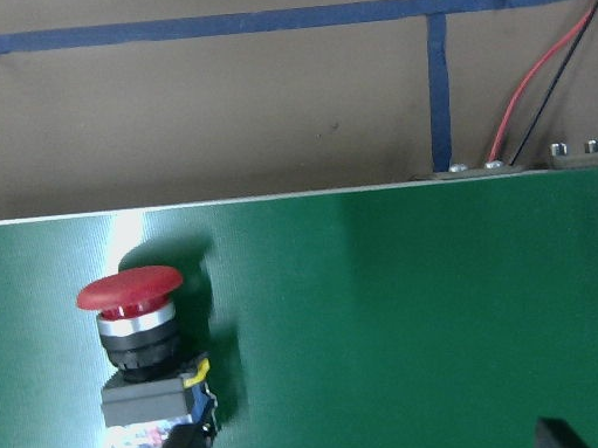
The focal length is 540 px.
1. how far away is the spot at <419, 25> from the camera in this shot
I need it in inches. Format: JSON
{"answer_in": 11.0}
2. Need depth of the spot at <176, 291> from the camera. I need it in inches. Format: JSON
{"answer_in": 9.1}
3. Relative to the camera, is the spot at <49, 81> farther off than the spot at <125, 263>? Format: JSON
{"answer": true}
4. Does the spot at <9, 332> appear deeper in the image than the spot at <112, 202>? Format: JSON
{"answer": false}
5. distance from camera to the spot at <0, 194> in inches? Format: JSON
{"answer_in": 12.1}
